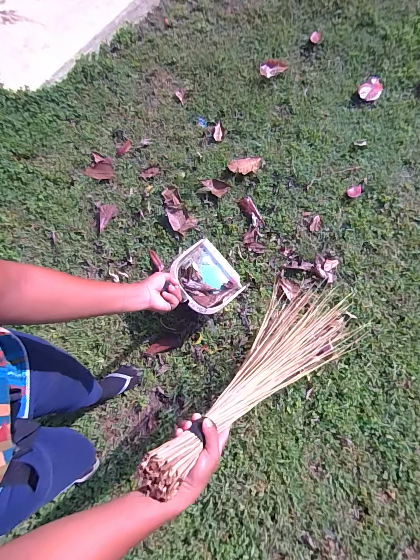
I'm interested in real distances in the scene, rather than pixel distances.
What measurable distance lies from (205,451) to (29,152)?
1652mm

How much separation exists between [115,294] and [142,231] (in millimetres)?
916

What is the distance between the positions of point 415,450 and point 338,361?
0.397 metres

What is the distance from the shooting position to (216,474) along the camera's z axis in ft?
3.367

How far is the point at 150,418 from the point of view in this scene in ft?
3.631

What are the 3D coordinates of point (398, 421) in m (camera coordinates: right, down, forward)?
(0.741, 0.555, 1.107)

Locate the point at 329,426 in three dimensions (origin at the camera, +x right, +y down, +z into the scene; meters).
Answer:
(0.473, 0.582, 1.121)

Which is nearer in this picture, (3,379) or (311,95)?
(3,379)

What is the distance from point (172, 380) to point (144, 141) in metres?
1.260

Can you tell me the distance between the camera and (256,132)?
1.587 metres

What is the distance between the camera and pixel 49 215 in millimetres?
1351

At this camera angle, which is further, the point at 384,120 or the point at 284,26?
the point at 284,26

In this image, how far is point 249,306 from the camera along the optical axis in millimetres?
1274

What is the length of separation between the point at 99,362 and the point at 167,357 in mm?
286

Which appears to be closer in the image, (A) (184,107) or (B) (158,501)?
(B) (158,501)

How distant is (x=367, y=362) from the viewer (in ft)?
3.976

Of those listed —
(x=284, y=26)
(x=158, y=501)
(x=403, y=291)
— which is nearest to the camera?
(x=158, y=501)

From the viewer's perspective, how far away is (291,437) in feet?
3.626

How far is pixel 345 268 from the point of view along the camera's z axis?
136.1 cm

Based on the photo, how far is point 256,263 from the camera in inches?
53.11

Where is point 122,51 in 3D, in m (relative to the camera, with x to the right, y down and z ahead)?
(-0.545, -1.432, 1.766)

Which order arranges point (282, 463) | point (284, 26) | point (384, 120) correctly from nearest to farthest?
point (282, 463) < point (384, 120) < point (284, 26)

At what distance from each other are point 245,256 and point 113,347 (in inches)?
28.44
